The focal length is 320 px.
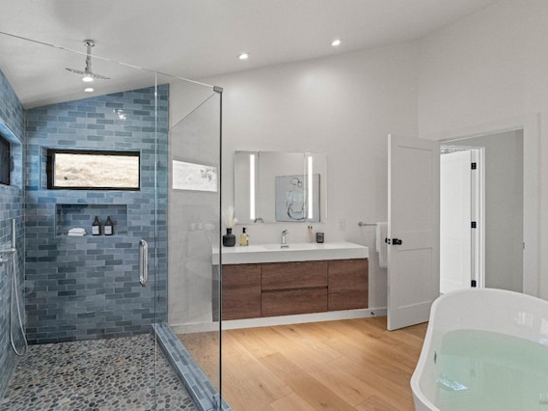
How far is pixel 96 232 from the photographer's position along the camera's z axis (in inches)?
91.0

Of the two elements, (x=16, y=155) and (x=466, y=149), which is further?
(x=466, y=149)

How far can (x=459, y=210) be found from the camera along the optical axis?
4.19m

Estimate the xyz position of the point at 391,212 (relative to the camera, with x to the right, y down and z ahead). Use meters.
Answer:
(1.16, 0.07, 3.26)

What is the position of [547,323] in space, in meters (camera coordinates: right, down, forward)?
(1.78, 0.77, 2.17)

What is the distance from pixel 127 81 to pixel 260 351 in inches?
93.8

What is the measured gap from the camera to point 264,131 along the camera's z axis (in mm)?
3578

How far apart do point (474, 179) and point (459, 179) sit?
0.65 ft

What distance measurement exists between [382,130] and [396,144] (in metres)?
0.68

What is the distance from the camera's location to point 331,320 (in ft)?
11.3

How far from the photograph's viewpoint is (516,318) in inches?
91.9

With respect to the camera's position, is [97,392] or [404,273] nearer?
[97,392]

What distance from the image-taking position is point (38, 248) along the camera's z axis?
2101 millimetres

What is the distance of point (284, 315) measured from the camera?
326 centimetres

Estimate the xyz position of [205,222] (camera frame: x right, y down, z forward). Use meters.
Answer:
(-0.48, 0.12, 2.25)

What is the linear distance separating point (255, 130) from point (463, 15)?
2393 millimetres

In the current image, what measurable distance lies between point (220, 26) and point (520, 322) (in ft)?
9.87

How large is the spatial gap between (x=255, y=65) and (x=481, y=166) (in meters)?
2.92

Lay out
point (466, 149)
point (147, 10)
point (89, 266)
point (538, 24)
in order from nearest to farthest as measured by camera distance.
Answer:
point (147, 10) → point (89, 266) → point (538, 24) → point (466, 149)

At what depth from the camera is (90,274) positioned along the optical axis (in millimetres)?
2300

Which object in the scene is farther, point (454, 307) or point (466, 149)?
point (466, 149)

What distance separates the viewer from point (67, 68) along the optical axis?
2076mm

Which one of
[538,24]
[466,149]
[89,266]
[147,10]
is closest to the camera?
[147,10]
